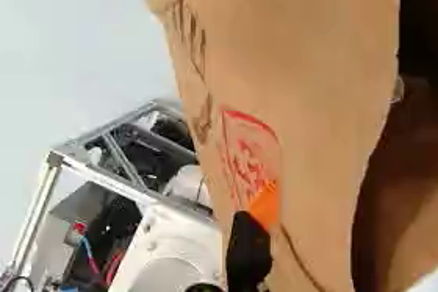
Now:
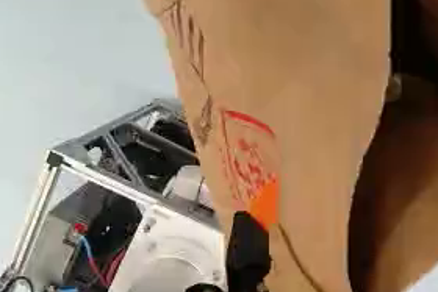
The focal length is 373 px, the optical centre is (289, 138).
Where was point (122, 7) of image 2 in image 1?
out of view
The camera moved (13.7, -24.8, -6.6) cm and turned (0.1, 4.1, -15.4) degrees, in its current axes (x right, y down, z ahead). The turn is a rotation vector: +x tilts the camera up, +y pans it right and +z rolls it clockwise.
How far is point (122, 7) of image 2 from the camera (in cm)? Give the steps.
Match in image 1: out of view, so can't triangulate
Depth ≈ 107.4 cm
